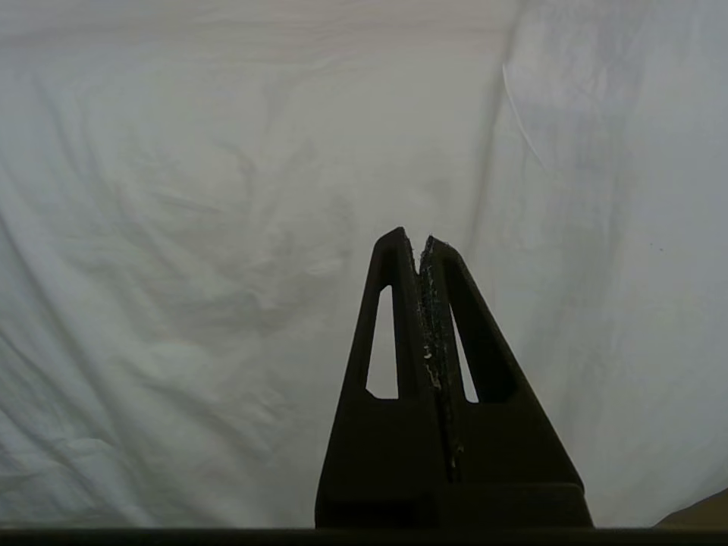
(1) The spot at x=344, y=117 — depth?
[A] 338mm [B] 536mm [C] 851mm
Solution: [A] 338mm
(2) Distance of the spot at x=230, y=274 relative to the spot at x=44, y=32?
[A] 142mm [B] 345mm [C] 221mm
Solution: [B] 345mm
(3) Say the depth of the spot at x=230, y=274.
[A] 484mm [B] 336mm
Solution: [B] 336mm
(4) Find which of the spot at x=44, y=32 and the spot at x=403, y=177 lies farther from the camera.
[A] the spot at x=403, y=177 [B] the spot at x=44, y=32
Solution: [B] the spot at x=44, y=32
